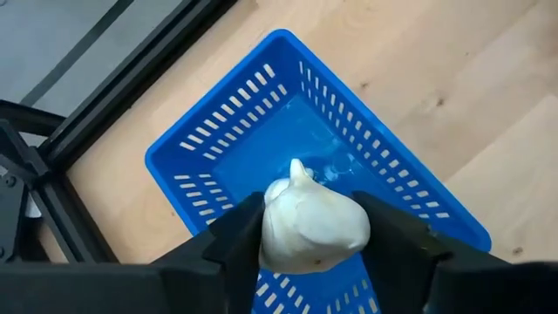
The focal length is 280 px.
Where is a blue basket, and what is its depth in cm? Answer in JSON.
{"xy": [261, 131], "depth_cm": 21.0}
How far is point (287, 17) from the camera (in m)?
0.218
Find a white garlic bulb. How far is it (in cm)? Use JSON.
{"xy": [309, 222], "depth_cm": 8.1}
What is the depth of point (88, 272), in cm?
3.5
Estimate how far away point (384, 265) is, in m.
0.078
